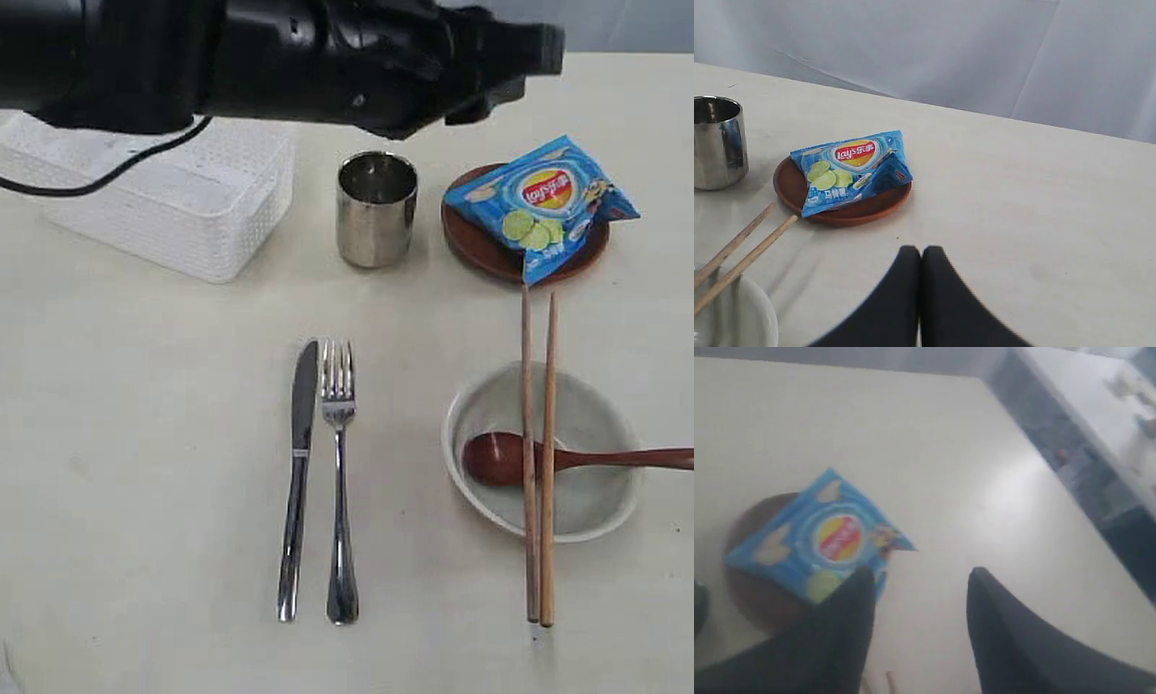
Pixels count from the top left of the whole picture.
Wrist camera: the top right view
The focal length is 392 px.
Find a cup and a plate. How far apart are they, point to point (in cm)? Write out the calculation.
Cup: at (705, 140), depth ~ 37.9 cm
Plate: at (857, 211), depth ~ 40.8 cm
Gap across the image ~ 15.7 cm
Depth gap = 40.8 - 37.9 = 2.9 cm
Distance = sqrt(gap across the image**2 + depth gap**2) = sqrt(15.7**2 + 2.9**2) = 16.0 cm
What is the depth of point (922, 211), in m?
0.434
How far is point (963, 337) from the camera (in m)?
0.069
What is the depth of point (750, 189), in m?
0.427
